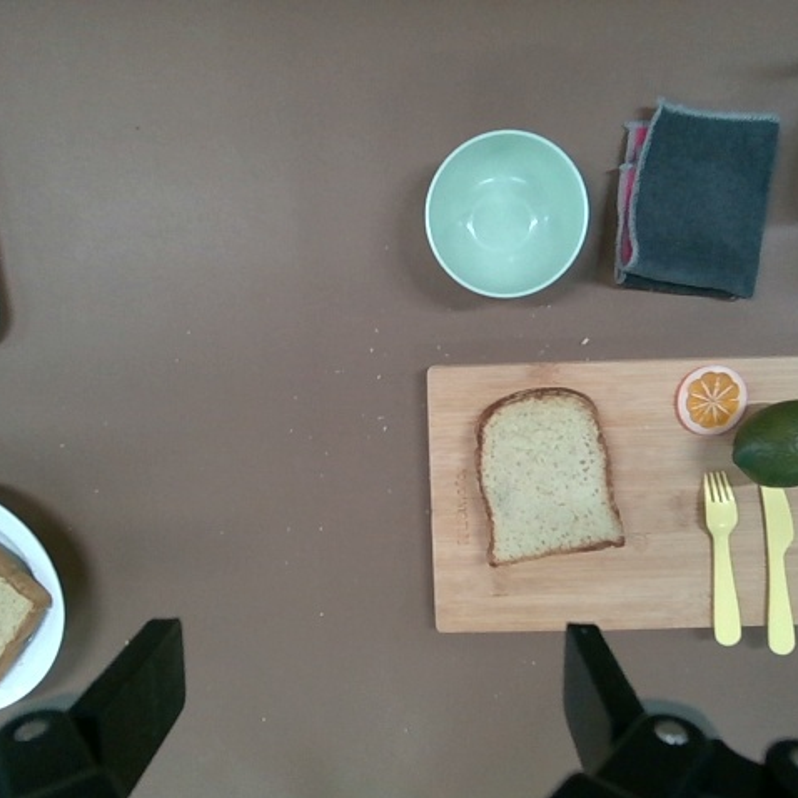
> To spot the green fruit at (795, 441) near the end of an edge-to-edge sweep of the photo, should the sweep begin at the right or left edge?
Left.
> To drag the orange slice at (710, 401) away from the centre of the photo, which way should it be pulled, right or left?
Right.
